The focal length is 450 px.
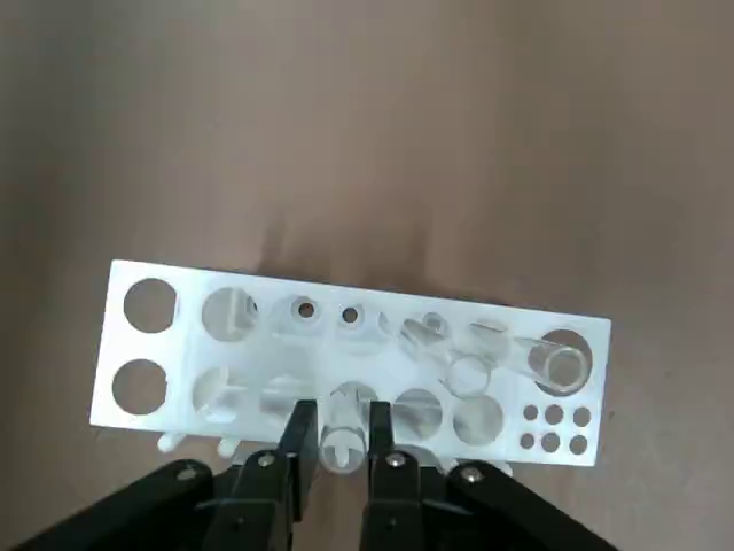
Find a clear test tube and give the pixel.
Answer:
[342,448]

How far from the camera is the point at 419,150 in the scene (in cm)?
28.9

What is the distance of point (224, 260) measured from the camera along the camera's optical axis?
0.276 metres

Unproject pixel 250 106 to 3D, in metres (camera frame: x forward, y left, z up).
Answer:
(0.280, 0.075, 0.111)

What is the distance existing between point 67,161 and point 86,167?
0.012 meters

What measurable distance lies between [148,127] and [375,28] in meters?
0.158

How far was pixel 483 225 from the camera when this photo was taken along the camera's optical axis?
0.957ft

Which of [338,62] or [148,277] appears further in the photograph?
[338,62]

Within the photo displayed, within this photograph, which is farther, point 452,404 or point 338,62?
point 338,62

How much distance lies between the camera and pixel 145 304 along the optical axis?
0.270 metres

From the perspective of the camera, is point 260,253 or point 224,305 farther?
point 260,253

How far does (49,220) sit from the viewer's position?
267 millimetres

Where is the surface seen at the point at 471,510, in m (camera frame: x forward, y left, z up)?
(0.096, -0.022, -0.050)

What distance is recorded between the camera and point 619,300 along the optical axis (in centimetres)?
29.9

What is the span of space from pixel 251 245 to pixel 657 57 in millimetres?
306

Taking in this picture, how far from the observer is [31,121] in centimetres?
26.8

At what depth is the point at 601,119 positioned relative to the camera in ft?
0.988

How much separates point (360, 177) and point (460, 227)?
0.072 meters
